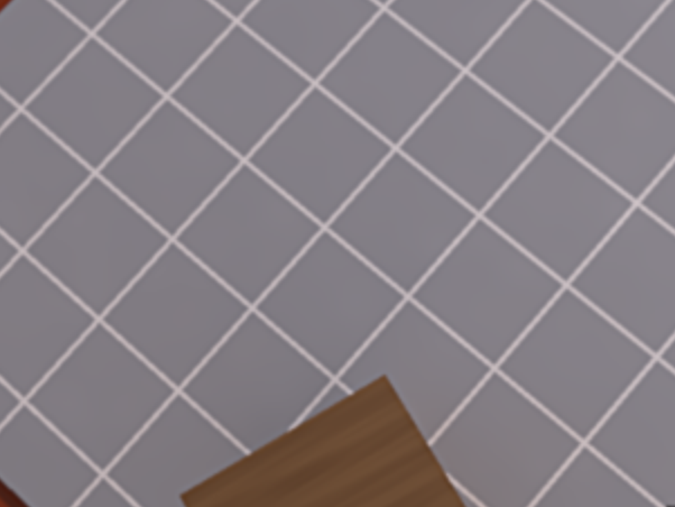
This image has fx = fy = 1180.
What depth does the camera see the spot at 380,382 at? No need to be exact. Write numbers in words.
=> Sixteen centimetres.
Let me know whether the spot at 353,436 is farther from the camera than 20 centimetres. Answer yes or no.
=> No.
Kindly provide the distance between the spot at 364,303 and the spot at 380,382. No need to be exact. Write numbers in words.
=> Four centimetres.
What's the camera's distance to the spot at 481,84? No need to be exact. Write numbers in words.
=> Twenty centimetres.
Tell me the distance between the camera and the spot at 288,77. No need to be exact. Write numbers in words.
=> Twenty-one centimetres.
